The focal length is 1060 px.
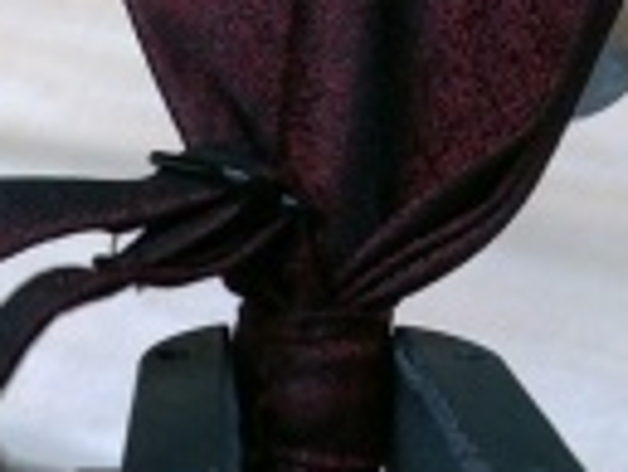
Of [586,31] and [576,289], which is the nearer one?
[586,31]

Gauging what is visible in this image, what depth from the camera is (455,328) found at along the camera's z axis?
228 millimetres

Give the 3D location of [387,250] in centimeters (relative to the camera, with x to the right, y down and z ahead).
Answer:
(0.6, 0.1, 9.6)

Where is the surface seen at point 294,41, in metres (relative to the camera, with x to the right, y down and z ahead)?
(-0.002, -0.017, 0.097)

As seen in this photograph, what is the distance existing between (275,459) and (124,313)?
0.15 meters

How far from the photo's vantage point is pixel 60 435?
8.80 inches

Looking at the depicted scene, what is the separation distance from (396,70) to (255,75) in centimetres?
1.3

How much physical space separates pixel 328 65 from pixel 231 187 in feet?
0.04

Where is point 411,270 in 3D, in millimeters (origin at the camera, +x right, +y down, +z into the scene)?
(9, 3, 96)

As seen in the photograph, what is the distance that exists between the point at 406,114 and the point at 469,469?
34 mm

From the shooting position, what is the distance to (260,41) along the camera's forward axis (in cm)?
9.9

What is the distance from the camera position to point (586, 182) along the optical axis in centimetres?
24.4

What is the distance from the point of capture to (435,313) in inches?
9.08

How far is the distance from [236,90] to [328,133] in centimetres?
1.1

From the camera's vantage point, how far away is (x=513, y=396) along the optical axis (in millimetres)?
90

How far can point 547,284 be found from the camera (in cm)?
23.2

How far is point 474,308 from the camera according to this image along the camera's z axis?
0.23m

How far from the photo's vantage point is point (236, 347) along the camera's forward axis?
10.3 cm

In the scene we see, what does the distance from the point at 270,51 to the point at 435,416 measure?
0.120 ft
